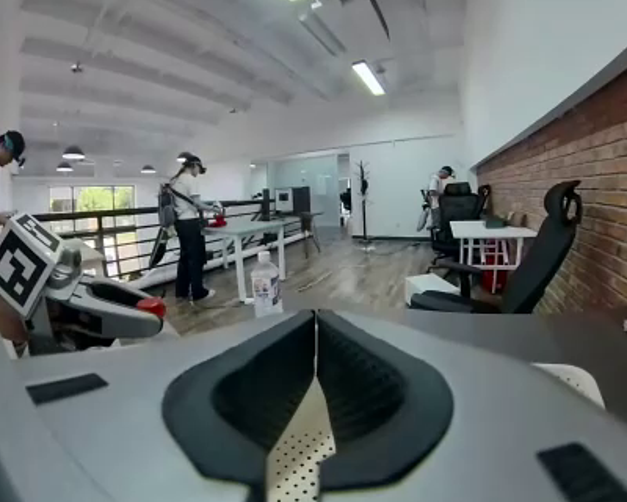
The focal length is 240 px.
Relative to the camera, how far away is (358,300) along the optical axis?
2479 millimetres

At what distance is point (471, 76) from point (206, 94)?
4932 millimetres

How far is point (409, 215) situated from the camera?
4.592 m

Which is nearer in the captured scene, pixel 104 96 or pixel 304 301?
pixel 304 301

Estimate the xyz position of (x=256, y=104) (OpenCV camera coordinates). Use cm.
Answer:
(-157.2, -383.6, 537.3)

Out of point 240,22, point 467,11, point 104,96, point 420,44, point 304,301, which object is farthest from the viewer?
point 104,96

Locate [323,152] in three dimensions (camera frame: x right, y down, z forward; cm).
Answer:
(24.0, -228.0, 518.1)

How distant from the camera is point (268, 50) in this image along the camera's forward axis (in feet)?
9.353

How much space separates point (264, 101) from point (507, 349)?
21.744ft

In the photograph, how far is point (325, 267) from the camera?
141.84 inches

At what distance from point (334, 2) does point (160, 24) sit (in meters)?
2.571

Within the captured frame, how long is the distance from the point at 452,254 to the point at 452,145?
8.592 feet

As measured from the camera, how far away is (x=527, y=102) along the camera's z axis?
0.885m

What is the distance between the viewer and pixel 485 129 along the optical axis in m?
2.017

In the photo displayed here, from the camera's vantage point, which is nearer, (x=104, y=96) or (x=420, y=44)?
(x=420, y=44)

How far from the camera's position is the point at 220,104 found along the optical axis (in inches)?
178.44

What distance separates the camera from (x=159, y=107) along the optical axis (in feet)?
13.379

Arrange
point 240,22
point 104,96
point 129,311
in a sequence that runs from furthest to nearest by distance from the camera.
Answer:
point 104,96 > point 240,22 > point 129,311

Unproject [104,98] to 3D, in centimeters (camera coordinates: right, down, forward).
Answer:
(-429.7, -278.4, 314.7)

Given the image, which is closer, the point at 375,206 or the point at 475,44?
the point at 475,44

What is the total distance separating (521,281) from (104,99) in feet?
21.012

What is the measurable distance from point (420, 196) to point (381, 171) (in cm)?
97.4

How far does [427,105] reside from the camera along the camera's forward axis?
12.565 feet
